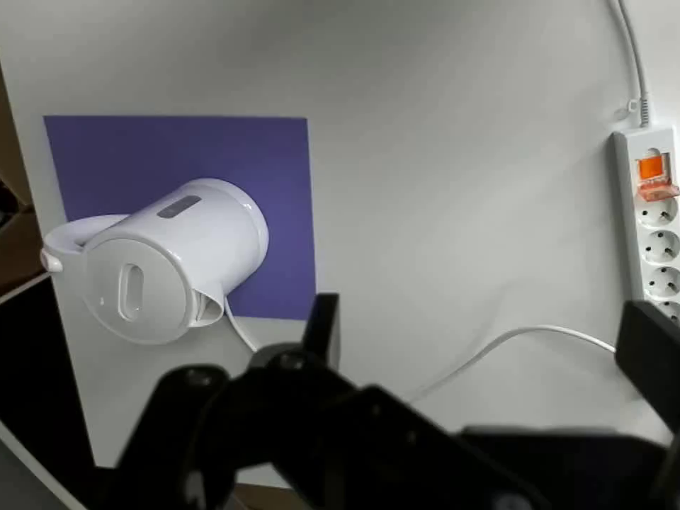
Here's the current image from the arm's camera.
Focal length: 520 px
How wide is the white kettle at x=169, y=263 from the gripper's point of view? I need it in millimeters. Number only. 136
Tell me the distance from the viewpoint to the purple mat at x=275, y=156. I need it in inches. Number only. 24.2
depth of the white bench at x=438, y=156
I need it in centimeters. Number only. 59.0
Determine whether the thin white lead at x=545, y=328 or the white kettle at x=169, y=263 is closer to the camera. white kettle
